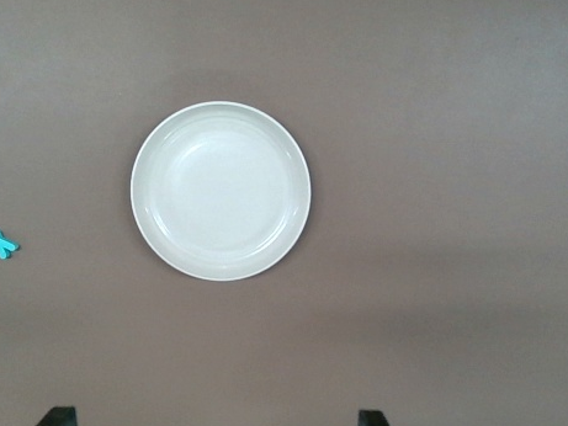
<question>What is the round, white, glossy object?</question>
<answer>It is a plate.</answer>
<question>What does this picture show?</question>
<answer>A round white plate sits on a plain brownish-grey surface, with part of a small teal object at the left edge and two dark gripper tips at the bottom.</answer>
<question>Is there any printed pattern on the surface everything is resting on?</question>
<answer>No, it looks plain, with only soft shadows across it.</answer>
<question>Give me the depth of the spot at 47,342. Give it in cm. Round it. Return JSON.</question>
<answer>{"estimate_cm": 56}</answer>
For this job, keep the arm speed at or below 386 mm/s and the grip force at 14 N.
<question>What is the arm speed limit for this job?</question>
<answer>386 mm/s</answer>
